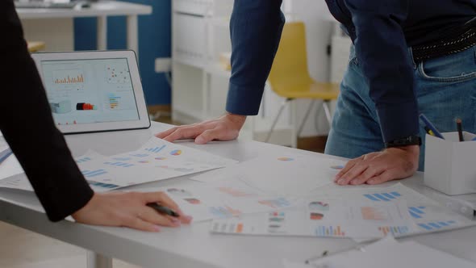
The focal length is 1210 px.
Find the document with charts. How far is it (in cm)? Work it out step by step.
Location: (323, 219)
Opposite edges: (210, 226), (409, 215)
Span in the image = √((409 − 210)² + (226 − 215)²) = 199 px
Real span ≈ 28.6 cm
Depth = focal length × real span / span in the image = 1210 × 28.6 / 199 = 173.9 cm
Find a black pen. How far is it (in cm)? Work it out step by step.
Location: (163, 209)
Opposite edges: (148, 203), (179, 215)
Span in the image = √((179 − 148)² + (215 − 203)²) = 33 px
Real span ≈ 4.8 cm
Depth = focal length × real span / span in the image = 1210 × 4.8 / 33 = 176.0 cm
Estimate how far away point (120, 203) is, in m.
1.714
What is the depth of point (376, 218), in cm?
175.5
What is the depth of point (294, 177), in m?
1.958
